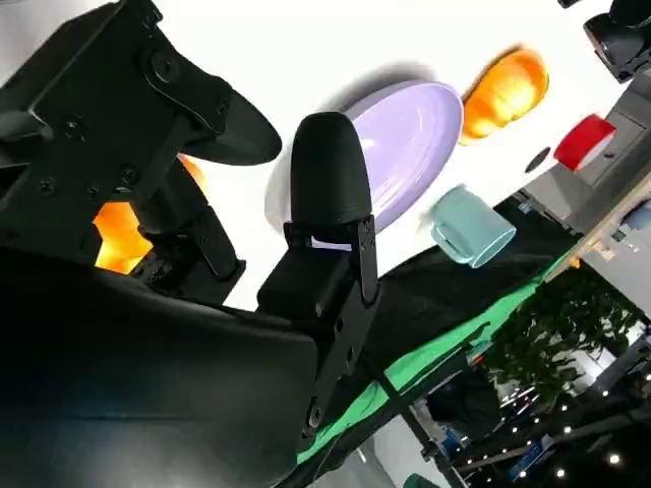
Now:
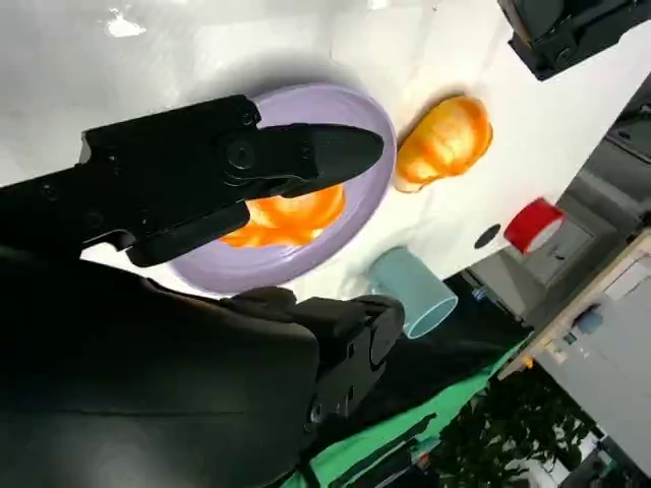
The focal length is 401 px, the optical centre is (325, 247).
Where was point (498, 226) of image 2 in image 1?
[548, 148]
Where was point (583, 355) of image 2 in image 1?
[632, 250]
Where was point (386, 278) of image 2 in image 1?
[447, 216]
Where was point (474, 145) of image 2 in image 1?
[531, 97]
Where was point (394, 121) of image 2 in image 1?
[457, 89]
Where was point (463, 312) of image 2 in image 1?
hidden
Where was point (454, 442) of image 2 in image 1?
[502, 341]
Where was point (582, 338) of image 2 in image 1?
[631, 233]
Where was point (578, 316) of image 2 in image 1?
[627, 213]
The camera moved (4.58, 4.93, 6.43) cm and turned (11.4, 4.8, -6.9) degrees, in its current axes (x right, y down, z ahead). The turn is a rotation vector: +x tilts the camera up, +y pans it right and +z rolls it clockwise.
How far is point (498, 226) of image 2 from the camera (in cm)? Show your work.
In image 1: (548, 148)
Lens distortion: small
Corrected for the turn = (548, 148) rotated by (-11.4, -4.8, 6.9) degrees = (507, 255)
Disparity in y = 255 - 226 = 29 px
Pixels from centre = 255 - 247 = 8 px
Depth = (focal length * move down - pixels from centre * move ahead) / disparity = (401 * 4.93 - 8 * 6.43) / 29 = (1976.93 - 51.44) / 29 = 1925.49 / 29 = 66.4 cm
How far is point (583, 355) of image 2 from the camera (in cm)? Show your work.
In image 1: (632, 250)
Lens distortion: small
Corrected for the turn = (632, 250) rotated by (-11.4, -4.8, 6.9) degrees = (583, 363)
Disparity in y = 363 - 355 = 8 px, too small to triangulate
Estimated depth ≈ 205.3 cm
